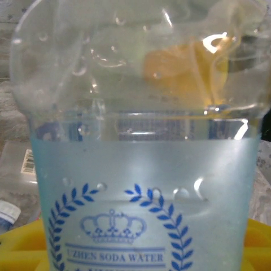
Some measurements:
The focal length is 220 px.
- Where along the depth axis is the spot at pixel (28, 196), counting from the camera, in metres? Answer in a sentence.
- It's 0.311 metres away.
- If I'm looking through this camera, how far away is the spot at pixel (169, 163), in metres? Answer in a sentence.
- That's 0.036 metres.
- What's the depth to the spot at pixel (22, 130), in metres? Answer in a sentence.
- The depth is 0.354 metres.
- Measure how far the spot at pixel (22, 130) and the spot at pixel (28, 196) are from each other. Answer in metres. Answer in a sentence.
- They're about 0.107 metres apart.
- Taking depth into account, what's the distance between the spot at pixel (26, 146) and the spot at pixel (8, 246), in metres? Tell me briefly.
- About 0.250 metres, straight-line.
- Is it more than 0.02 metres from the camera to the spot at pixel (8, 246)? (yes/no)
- Yes
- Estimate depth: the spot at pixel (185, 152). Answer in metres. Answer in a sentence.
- I'd say 0.036 metres.
